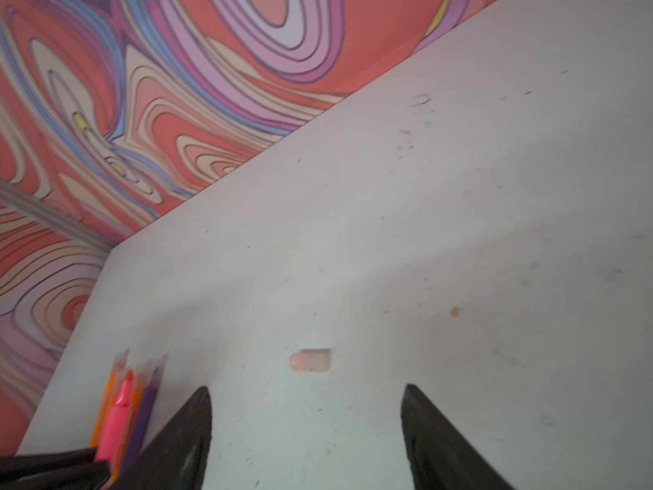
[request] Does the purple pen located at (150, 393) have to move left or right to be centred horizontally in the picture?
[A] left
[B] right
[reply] B
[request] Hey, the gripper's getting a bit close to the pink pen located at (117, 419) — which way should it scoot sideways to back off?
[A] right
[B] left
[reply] A
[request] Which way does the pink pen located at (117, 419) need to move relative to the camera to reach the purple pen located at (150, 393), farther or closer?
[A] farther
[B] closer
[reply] A
